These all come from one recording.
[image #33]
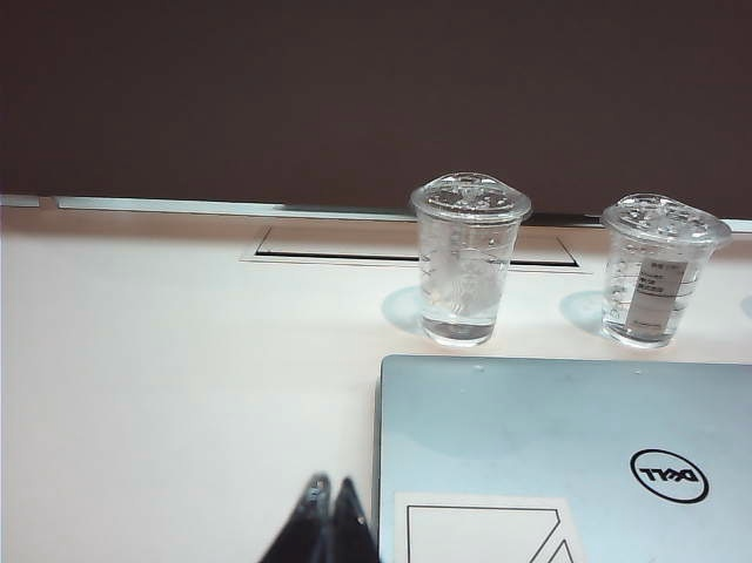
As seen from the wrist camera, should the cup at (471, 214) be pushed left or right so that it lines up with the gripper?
left
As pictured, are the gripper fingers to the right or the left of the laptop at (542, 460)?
left
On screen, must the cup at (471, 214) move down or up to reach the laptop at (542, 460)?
down
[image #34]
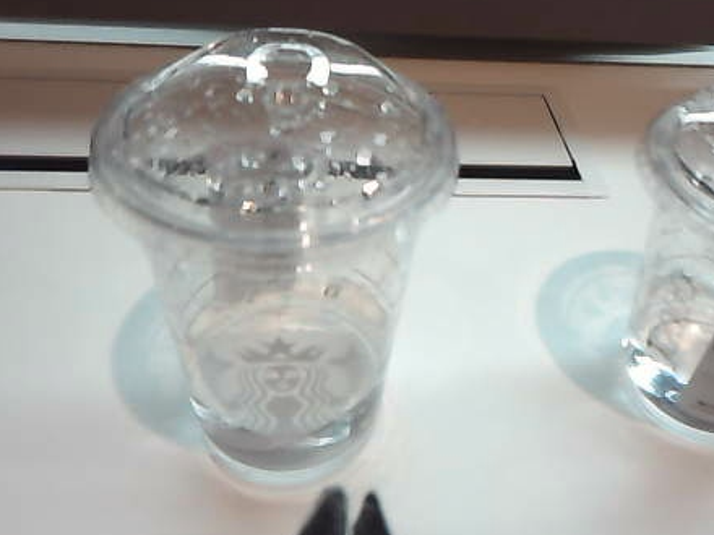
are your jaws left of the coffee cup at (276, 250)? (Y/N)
N
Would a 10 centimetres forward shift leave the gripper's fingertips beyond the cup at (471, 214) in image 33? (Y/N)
N
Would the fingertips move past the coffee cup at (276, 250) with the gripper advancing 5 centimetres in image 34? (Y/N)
N
